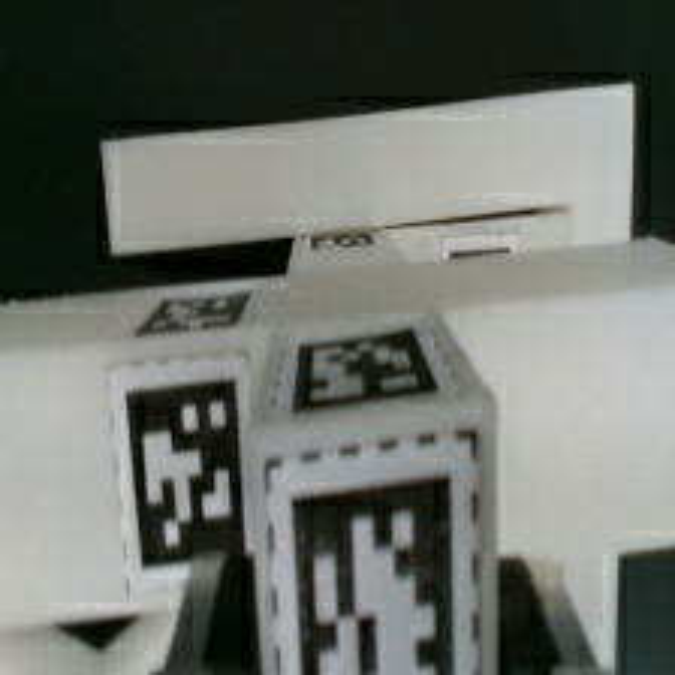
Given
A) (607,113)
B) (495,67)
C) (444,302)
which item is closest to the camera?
(444,302)

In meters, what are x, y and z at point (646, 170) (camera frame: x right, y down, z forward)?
(0.113, -0.034, 0.178)

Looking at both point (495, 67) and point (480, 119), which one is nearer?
point (480, 119)

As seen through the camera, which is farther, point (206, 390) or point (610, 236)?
point (610, 236)

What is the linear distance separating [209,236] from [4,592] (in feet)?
0.278

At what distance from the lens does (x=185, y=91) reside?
6.72 inches

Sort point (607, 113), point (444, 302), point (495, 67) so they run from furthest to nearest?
1. point (495, 67)
2. point (607, 113)
3. point (444, 302)

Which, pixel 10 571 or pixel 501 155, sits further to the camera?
pixel 501 155

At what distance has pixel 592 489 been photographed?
0.337 ft

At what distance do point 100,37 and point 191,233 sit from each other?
51 mm

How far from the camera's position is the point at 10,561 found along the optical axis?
9.9cm

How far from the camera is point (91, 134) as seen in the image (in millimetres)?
170

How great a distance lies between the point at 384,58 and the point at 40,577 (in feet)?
0.454

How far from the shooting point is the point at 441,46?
6.90 inches

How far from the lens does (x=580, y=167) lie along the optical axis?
0.508ft

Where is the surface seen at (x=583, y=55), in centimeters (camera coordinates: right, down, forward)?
(8.8, -5.7, 17.5)

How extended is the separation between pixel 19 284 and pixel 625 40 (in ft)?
0.747

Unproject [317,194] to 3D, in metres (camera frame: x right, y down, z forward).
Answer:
(-0.008, -0.026, 0.156)

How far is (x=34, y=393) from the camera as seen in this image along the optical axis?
0.312 ft

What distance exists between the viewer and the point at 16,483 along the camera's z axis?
97mm

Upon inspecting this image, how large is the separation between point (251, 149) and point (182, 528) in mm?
80

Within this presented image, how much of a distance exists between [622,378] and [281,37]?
0.420ft

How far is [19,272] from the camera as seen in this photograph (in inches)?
6.89
